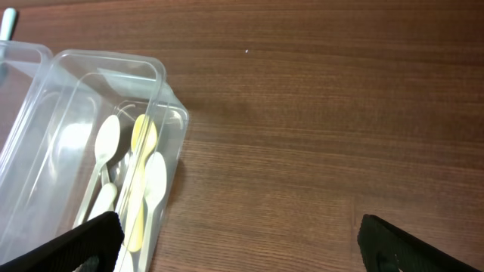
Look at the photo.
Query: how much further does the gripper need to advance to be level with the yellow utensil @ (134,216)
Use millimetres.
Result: around 143 mm
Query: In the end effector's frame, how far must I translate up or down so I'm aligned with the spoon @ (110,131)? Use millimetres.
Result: 50 mm down
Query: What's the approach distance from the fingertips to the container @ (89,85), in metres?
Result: around 0.219 m
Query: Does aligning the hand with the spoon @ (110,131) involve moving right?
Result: no
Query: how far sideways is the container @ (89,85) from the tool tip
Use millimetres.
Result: 183 mm left
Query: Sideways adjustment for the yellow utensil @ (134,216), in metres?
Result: 0.121 m left
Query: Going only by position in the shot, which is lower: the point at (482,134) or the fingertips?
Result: the fingertips
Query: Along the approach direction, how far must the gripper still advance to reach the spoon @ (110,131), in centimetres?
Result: around 20.5 cm
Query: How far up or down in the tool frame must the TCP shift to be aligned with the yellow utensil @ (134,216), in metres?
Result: 0.130 m down
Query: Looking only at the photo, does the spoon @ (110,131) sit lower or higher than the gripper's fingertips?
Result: higher
